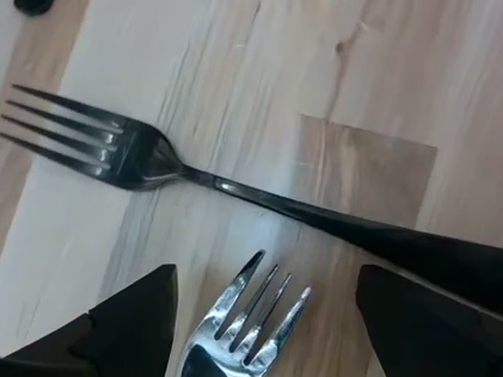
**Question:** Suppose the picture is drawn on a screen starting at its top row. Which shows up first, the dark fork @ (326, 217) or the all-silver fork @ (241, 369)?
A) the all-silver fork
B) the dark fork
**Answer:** B) the dark fork

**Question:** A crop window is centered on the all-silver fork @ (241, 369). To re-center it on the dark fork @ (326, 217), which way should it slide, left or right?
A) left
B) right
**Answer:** B) right

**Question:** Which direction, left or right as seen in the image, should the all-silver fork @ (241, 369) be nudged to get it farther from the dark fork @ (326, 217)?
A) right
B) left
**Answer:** B) left

